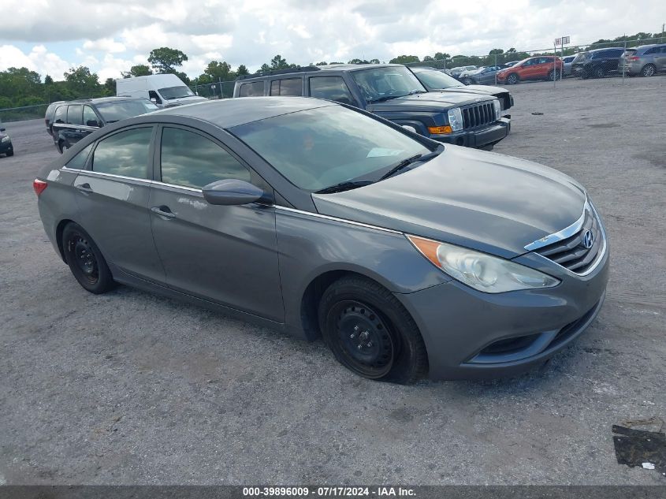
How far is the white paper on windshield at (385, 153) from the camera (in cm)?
426.6
